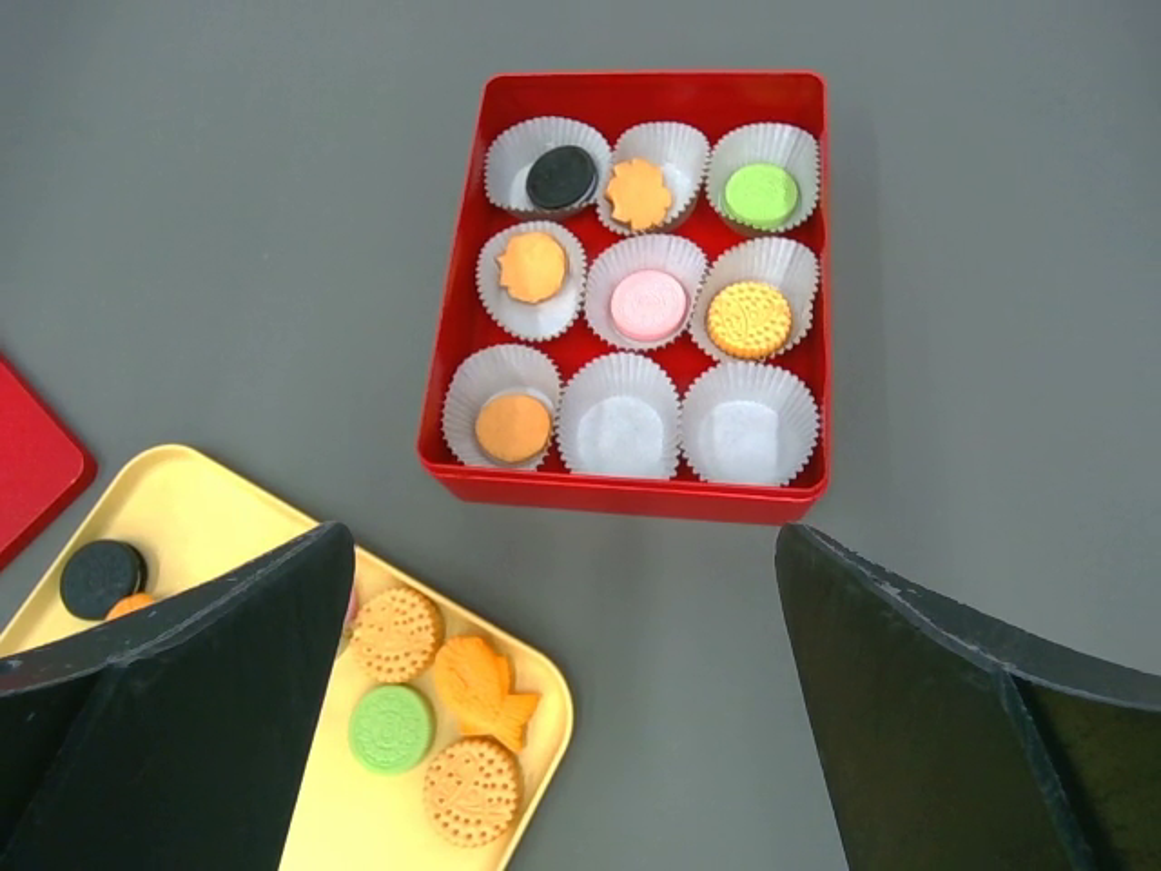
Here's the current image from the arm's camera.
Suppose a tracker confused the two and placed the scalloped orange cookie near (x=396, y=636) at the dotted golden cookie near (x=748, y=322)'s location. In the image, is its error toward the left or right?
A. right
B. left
A. right
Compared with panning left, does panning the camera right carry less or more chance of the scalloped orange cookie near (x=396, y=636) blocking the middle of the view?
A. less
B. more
A. less
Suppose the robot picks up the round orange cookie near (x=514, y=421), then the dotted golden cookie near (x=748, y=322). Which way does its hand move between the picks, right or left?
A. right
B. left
A. right
